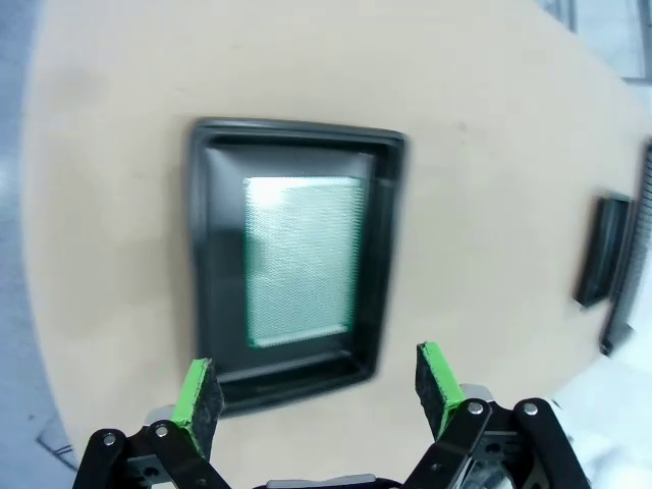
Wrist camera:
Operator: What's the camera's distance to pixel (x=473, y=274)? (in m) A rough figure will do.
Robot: 0.35 m
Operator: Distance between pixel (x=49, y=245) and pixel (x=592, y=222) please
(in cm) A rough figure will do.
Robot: 64 cm
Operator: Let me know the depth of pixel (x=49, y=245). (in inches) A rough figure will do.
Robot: 7 in
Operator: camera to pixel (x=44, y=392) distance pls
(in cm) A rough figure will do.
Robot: 93 cm
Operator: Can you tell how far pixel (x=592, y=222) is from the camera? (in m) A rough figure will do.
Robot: 0.46 m
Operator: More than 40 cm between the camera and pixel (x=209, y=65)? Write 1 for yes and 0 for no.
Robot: 0
